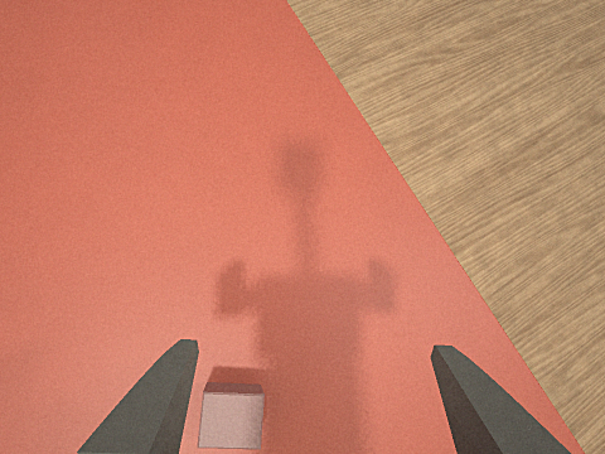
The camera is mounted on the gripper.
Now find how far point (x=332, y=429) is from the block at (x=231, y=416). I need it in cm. About 8.9 centimeters apart.
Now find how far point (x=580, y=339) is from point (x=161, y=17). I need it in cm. About 138.2 centimeters apart.
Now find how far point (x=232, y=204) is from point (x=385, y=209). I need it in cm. About 13.7 centimeters apart.
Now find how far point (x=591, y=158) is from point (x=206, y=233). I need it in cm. About 152.7 centimeters apart.
